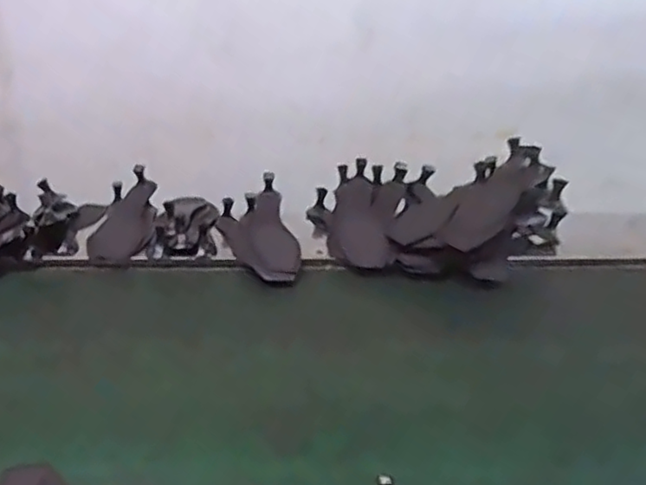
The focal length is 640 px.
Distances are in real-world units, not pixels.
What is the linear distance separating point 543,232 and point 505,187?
0.101 metres

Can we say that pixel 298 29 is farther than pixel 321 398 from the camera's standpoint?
Yes

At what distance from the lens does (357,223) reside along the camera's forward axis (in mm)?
1147

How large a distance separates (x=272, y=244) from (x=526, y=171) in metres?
0.435

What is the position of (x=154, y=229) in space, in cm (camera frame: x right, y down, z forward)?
(-29.1, -2.1, 106.2)

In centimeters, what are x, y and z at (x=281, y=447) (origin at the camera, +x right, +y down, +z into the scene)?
(-4.9, 23.0, 70.3)

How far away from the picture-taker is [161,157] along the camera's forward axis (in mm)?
1918

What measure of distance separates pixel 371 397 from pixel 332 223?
0.457 m

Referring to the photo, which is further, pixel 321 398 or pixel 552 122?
pixel 552 122

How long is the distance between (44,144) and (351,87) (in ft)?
2.975

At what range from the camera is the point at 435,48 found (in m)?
1.949

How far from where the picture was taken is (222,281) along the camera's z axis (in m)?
1.001

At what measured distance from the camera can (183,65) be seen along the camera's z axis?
184.9 centimetres

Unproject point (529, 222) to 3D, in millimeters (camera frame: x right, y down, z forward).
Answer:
(316, -26, 1143)

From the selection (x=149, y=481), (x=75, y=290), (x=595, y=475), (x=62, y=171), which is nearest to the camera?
(x=149, y=481)

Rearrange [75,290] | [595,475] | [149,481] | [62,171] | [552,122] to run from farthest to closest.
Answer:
[552,122] → [62,171] → [75,290] → [595,475] → [149,481]

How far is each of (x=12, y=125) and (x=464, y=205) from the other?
129.3cm

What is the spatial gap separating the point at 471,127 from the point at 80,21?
3.745 feet

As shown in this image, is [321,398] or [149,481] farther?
[321,398]

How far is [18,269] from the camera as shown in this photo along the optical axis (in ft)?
3.206

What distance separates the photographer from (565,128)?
2105 mm

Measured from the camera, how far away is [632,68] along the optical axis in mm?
2053

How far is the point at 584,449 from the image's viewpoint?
758mm
